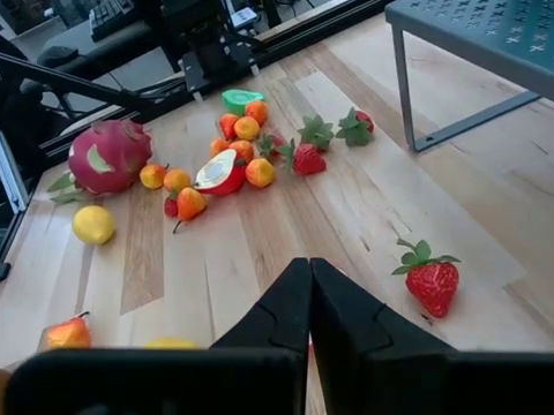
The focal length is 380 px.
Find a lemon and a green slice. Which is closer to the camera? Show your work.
Lemon: at (92, 219), depth ≈ 41.4 cm
Green slice: at (236, 97), depth ≈ 53.1 cm
Comparison: 41.4 < 53.1
Answer: lemon
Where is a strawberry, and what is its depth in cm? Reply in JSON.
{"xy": [431, 272], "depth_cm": 23.5}
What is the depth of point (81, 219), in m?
0.415
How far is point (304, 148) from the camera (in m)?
0.386
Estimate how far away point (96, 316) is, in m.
0.353
